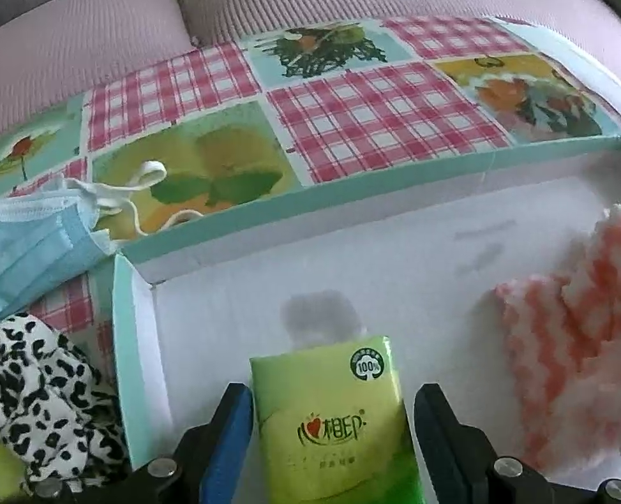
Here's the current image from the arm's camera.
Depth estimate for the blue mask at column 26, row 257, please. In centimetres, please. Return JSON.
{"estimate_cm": 14.9}
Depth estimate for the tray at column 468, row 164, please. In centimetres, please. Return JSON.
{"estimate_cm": 16.4}
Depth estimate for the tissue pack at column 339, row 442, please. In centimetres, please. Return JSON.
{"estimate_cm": 10.6}
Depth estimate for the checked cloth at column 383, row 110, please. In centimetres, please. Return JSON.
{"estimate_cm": 22.8}
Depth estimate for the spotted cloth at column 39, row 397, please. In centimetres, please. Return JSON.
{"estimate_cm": 9.8}
